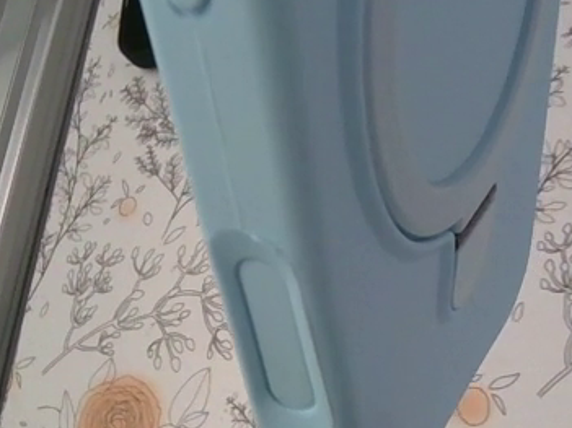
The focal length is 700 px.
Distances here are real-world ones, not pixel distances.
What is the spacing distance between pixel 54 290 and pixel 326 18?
0.944 feet

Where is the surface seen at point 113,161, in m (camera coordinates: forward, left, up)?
(0.334, 0.080, 0.024)

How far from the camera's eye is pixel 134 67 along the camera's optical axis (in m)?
0.353

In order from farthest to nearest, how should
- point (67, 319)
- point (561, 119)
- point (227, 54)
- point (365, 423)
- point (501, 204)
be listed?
point (67, 319)
point (561, 119)
point (501, 204)
point (365, 423)
point (227, 54)

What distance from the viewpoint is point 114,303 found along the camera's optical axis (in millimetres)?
302

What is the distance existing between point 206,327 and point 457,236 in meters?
0.193

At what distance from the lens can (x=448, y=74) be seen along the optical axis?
0.086 meters

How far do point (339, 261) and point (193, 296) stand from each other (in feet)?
0.744

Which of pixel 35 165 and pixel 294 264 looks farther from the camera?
pixel 35 165

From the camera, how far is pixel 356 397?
7.4cm

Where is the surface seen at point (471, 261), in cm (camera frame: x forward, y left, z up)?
(10.8, -2.9, -0.7)

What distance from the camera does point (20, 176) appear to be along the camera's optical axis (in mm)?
353

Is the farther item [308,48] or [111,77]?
[111,77]

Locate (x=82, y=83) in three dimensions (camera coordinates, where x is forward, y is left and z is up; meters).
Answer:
(0.363, 0.102, 0.065)

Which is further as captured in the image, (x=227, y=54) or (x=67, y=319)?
(x=67, y=319)

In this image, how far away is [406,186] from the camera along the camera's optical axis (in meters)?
0.078

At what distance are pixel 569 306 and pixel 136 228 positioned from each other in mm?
184

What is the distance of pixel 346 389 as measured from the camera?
7.2 cm

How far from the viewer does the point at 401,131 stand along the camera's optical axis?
0.077 meters

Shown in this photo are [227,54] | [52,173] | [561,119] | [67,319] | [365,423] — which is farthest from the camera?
[52,173]

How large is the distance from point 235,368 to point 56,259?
110mm

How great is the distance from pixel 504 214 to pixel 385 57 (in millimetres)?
60

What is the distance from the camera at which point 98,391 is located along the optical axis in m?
0.288
